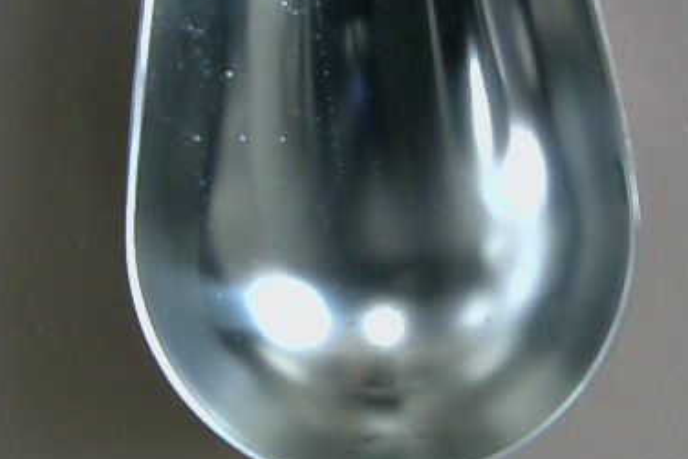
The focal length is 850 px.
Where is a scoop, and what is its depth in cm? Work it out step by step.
Position in the image: (381, 183)
Opposite edges: (129, 219), (635, 219)
Size in the image = 635 - 129 = 506 px
Real size ≈ 9.4 cm
Depth = focal length * real size / size in the image = 850 * 9.4 / 506 = 15.8 cm
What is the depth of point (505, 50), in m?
0.162
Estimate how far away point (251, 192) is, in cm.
15.8
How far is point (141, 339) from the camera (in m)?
0.206
